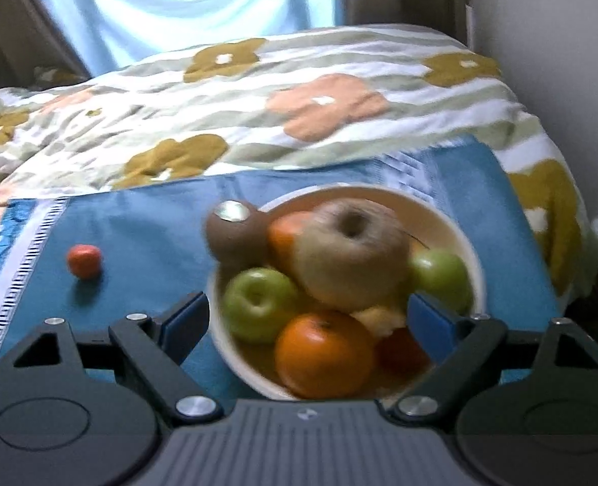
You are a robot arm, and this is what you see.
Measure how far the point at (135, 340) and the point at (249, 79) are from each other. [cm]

Looks like 102.6 centimetres.

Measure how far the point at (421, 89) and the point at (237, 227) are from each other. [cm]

Looks like 75.6 centimetres.

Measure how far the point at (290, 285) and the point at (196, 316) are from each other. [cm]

Looks like 13.7 centimetres.

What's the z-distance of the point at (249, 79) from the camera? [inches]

Maybe 38.7 inches.

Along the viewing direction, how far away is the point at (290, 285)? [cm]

Looks like 25.2 centimetres.

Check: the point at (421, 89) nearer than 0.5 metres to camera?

no

